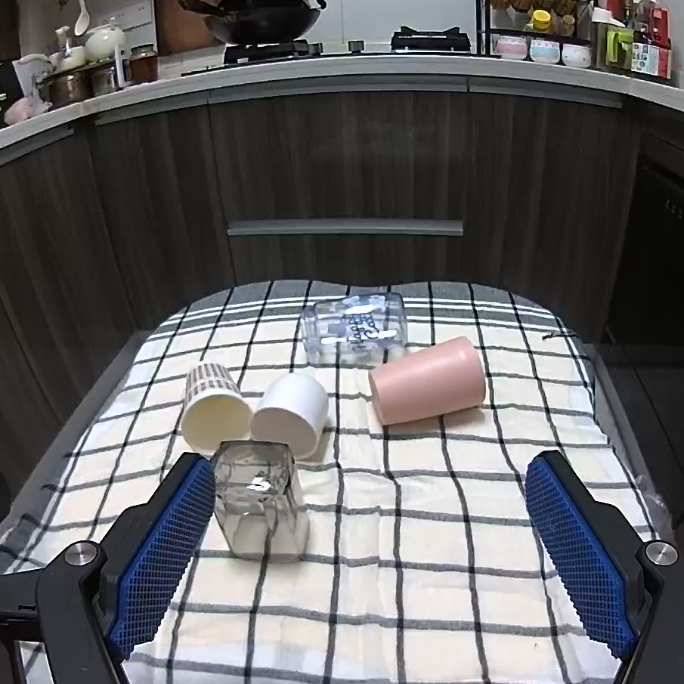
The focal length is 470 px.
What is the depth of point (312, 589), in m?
0.318
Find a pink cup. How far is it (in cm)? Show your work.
Pixel: (431, 382)
Edge pixels: (372, 395), (482, 368)
Size in pixels = sqrt((482 - 372)**2 + (395 - 368)**2) = 113 px
Physical size ~ 11.1 cm
Depth = focal length * physical size / size in pixels = 470 * 11.1 / 113 = 46.2 cm
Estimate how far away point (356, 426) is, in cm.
47.2
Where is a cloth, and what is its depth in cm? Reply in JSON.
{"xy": [423, 654], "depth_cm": 27.1}
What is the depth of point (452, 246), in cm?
109.1
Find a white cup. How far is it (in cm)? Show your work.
Pixel: (293, 409)
Edge pixels: (262, 398), (323, 426)
Size in pixels = sqrt((323 - 262)**2 + (426 - 398)**2) = 67 px
Physical size ~ 6.0 cm
Depth = focal length * physical size / size in pixels = 470 * 6.0 / 67 = 42.1 cm
